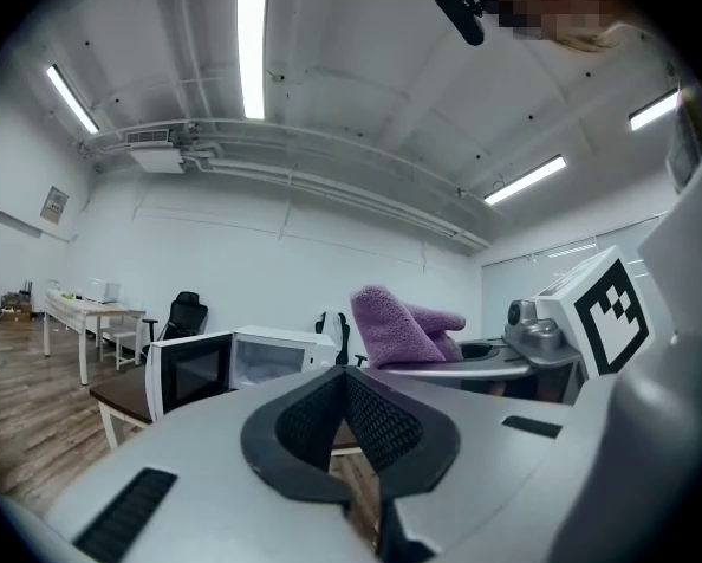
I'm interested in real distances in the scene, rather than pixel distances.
The straight-line distance between the point at [375, 392] and the point at [212, 260] is 9.1 ft.
Comparing the point at [277, 194] with the point at [292, 136], the nearer to the camera is the point at [292, 136].
The z-distance from the camera to the point at [212, 260] is 6.8 ft.
